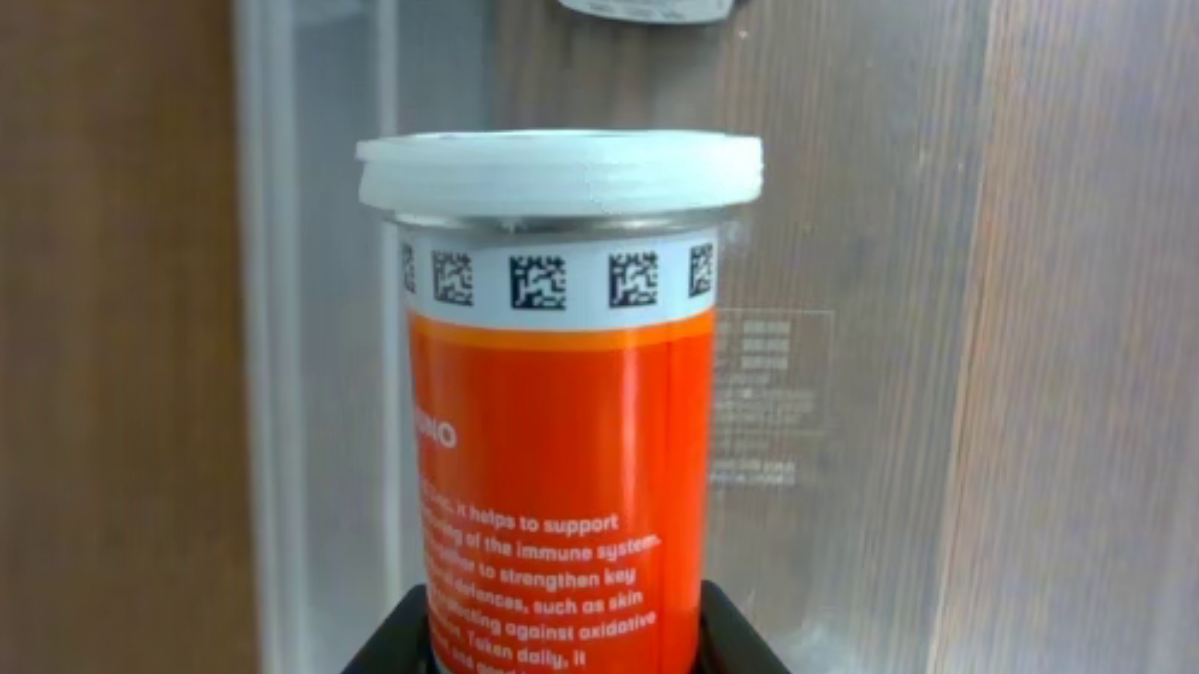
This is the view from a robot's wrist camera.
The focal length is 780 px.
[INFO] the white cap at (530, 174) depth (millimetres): 62
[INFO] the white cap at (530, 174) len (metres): 0.03
